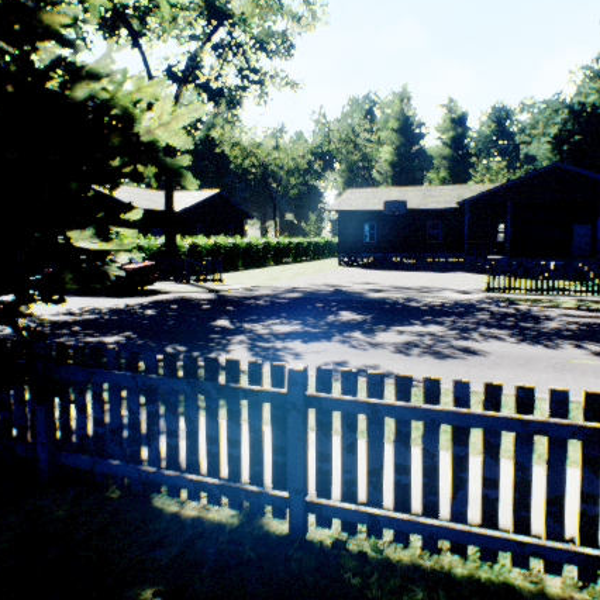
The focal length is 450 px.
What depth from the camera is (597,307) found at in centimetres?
1329

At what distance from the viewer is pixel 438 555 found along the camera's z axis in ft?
10.5

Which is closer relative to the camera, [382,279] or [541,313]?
[541,313]

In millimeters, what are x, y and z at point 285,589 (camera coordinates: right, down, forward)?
(-84, 1837, 3005)

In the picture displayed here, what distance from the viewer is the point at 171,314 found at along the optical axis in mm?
13689

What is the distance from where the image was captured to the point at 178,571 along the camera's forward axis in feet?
10.6

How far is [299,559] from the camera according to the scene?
3.21 metres

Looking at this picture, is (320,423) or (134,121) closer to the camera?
(320,423)

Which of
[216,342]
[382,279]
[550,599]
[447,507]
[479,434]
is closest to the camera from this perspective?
[550,599]

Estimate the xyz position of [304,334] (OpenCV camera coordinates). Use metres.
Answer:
(0.14, 0.79, 10.65)

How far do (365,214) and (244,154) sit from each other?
45.7m

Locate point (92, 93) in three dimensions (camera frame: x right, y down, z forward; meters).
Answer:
(-1.82, -1.82, 3.99)

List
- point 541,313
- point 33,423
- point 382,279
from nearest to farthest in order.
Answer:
point 33,423, point 541,313, point 382,279

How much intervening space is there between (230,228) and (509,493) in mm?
45310

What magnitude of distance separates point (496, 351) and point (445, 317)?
12.3 ft

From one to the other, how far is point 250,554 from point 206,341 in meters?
7.16

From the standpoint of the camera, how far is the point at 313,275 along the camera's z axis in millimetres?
27819

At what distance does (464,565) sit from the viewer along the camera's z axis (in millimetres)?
3123

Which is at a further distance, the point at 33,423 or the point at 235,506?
the point at 33,423

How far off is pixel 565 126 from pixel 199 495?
46692 mm

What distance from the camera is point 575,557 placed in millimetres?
2809

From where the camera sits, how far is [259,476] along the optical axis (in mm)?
3649

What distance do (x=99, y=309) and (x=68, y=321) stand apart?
2178 mm
